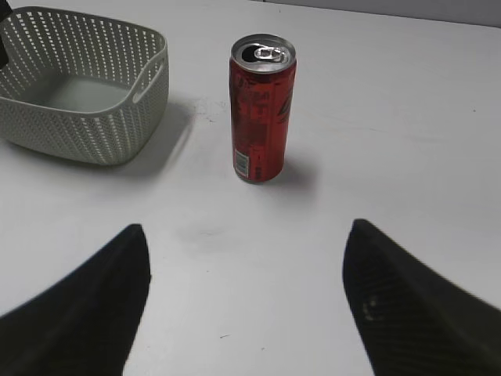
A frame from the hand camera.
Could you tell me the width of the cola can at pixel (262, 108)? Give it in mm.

Around 51 mm, I'd say.

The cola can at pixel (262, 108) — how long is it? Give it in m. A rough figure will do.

Roughly 0.14 m at its longest.

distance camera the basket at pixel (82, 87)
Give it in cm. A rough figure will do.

49 cm, roughly.

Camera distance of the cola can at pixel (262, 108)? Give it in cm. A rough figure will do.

Roughly 32 cm.

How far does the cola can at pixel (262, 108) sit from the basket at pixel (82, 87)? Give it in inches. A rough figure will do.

Roughly 11 in.

